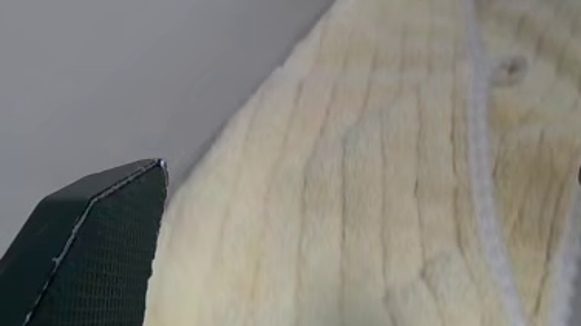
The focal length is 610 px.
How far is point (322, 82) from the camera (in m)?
0.249
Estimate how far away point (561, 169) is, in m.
0.225
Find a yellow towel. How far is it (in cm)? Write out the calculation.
Location: (366, 255)
Edge pixels: (189, 179), (571, 264)
Apparent span = √((571 - 189)² + (264 - 179)²) = 391 px
True span ≈ 12.3 cm
Depth = focal length × true span / apparent span = 610 × 12.3 / 391 = 19.2 cm
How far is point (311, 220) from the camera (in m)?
0.186
